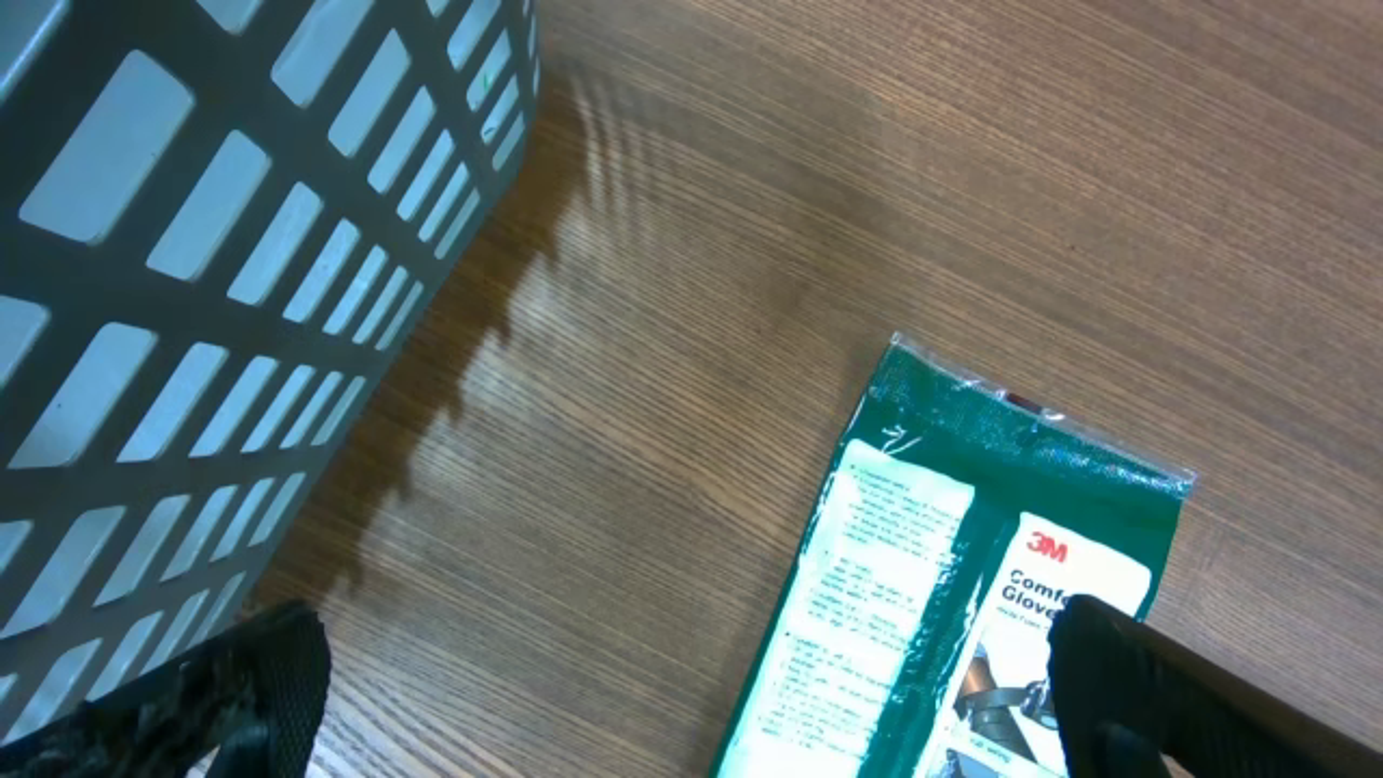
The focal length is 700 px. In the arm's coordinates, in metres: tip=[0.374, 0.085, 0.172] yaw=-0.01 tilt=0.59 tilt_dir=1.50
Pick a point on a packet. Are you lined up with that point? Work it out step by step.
Packet: at (990, 515)
Spot straight below the gripper: (674, 539)
Offset right in the image ~ 0.122 m
Offset up in the image ~ 0.010 m
Image right, in the arm's axes = (cos(yaw), sin(yaw)) = (cos(-0.01), sin(-0.01)) = (1.000, -0.010)
Image up, in the arm's axes = (-sin(yaw), cos(yaw)) = (0.010, 1.000)
Move = offset right * image right + offset up * image up = 0.122 * (1.000, -0.010) + 0.010 * (0.010, 1.000) = (0.122, 0.009) m
Target = tip + move = (0.374, 0.085) + (0.122, 0.009) = (0.496, 0.094) m
Length of the move = sqrt(0.122**2 + 0.009**2) = 0.122 m
Lined up (within 0.02 m)? 0.122 >= 0.02, so no
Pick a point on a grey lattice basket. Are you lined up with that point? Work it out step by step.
Grey lattice basket: at (262, 148)
Spot straight below the gripper: (674, 539)
Offset right in the image ~ -0.074 m
Offset up in the image ~ 0.078 m
Image right, in the arm's axes = (cos(yaw), sin(yaw)) = (cos(-0.01), sin(-0.01)) = (1.000, -0.010)
Image up, in the arm's axes = (-sin(yaw), cos(yaw)) = (0.010, 1.000)
Move = offset right * image right + offset up * image up = -0.074 * (1.000, -0.010) + 0.078 * (0.010, 1.000) = (-0.073, 0.079) m
Target = tip + move = (0.374, 0.085) + (-0.073, 0.079) = (0.301, 0.164) m
Length of the move = sqrt((-0.073)**2 + 0.079**2) = 0.108 m
Lined up (within 0.02 m)? 0.108 >= 0.02, so no
